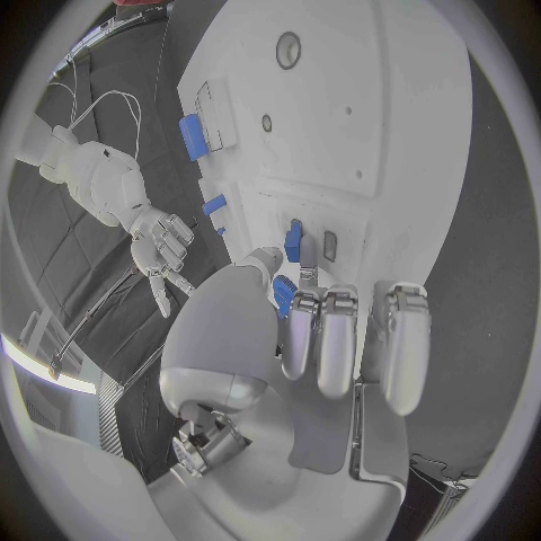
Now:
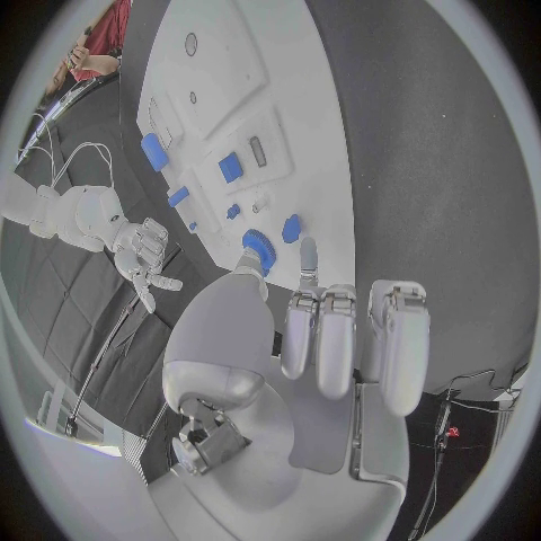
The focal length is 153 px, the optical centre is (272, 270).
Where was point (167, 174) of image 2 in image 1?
[204, 166]
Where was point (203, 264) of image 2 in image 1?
[218, 253]
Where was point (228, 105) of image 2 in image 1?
[315, 176]
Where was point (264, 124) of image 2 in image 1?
[350, 235]
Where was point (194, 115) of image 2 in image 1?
[261, 143]
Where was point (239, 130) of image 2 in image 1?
[318, 212]
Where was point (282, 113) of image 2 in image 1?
[373, 237]
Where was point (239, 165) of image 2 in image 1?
[302, 238]
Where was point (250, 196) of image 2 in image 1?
hidden
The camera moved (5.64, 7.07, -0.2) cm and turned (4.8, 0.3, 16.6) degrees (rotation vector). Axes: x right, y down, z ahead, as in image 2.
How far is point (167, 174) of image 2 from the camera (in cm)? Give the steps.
Same point in image 1: (204, 166)
Lens distortion: too large to triangulate
Estimated depth ~ 26.7 cm
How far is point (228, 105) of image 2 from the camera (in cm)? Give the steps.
Same point in image 1: (315, 176)
Lens distortion: too large to triangulate
Estimated depth ~ 10.7 cm
